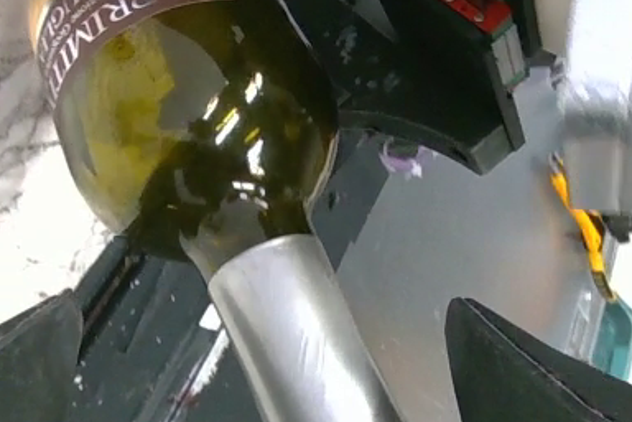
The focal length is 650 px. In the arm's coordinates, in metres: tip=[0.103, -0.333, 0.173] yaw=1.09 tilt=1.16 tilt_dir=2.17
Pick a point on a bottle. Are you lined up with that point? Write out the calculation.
Bottle: pixel (193, 94)
Where the gripper would land if lowered vertically: (262, 312)
Offset right in the picture ≈ -0.015 m
Offset up in the picture ≈ 0.050 m
Picture right, in the arm's axes = (cos(yaw), sin(yaw)) = (cos(1.09), sin(1.09)) = (0.462, 0.887)
Picture up, in the arm's axes = (-sin(yaw), cos(yaw)) = (-0.887, 0.462)
Move = offset right × picture right + offset up × picture up = -0.015 × (0.462, 0.887) + 0.050 × (-0.887, 0.462) = (-0.051, 0.010) m
Target = tip + move = (0.103, -0.333) + (-0.051, 0.010) = (0.052, -0.323) m
Distance to move = √((-0.051)² + 0.010²) = 0.052 m
Lined up (within 0.02 m)? 0.052 ≥ 0.02, so no
